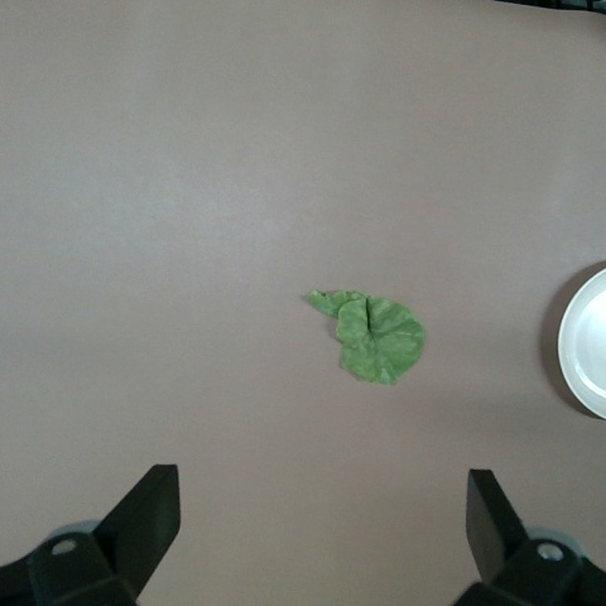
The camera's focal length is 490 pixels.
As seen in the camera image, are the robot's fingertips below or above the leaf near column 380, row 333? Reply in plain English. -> The robot's fingertips appear below the leaf near column 380, row 333 in the camera image.
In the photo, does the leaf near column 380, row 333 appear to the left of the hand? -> no
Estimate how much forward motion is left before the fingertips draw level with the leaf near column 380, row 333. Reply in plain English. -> Roughly 41.6 centimetres ahead of the tips.
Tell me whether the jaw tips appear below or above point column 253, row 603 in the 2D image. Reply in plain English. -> In the 2D image, the jaw tips are above point column 253, row 603.
